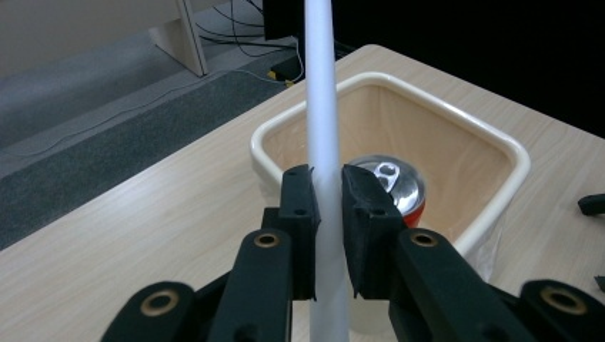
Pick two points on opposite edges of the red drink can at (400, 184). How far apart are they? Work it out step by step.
Actual size: about 4.8 cm
Edge pixels: (372, 155), (423, 209)
Size in the image = sqrt((423 - 372)^2 + (209 - 155)^2) = 74 px
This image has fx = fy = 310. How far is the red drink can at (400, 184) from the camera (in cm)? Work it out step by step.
Depth = focal length * actual size / size in the image = 310 * 4.8 / 74 = 20.1 cm
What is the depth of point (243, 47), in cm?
187.9
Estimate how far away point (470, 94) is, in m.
0.508
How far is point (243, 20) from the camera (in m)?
2.070
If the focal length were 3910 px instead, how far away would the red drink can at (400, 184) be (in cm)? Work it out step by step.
Depth = focal length * actual size / size in the image = 3910 * 4.8 / 74 = 253.6 cm
